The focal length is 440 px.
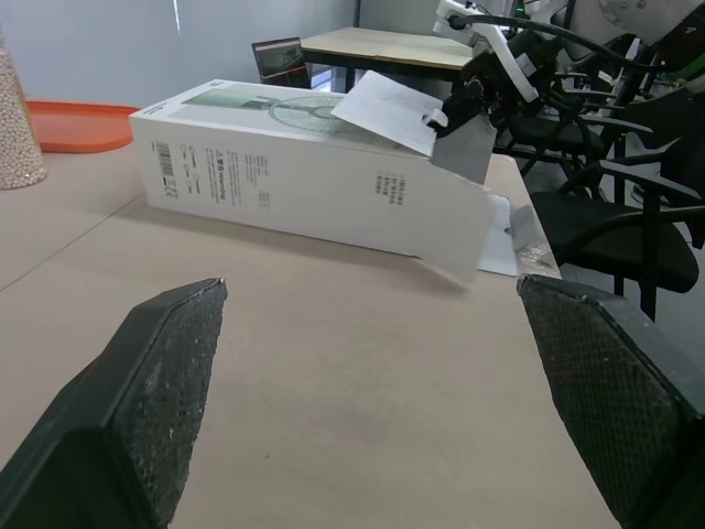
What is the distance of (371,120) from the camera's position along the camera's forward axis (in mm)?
342

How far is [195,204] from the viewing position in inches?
15.23

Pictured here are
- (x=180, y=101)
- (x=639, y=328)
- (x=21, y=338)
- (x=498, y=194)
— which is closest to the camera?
(x=639, y=328)

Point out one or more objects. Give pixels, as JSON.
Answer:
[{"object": "desk", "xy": [375, 43]}]

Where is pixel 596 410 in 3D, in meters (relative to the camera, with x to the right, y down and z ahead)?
(0.041, 0.024, 0.072)

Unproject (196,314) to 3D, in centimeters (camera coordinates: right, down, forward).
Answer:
(-3.0, 0.9, 8.3)

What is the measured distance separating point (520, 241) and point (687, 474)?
1.235 ft

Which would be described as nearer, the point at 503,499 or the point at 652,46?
the point at 503,499

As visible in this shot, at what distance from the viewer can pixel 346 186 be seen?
351mm

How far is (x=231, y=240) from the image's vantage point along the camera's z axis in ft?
1.177

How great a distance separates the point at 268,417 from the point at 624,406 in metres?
0.180

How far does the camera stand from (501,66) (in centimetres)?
35.3

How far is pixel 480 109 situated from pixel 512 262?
0.135m

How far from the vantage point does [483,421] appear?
0.225 meters

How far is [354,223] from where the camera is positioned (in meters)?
0.364

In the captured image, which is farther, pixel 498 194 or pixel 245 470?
pixel 498 194

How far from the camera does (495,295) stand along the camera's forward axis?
32.6 cm

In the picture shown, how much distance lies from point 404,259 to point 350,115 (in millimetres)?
123
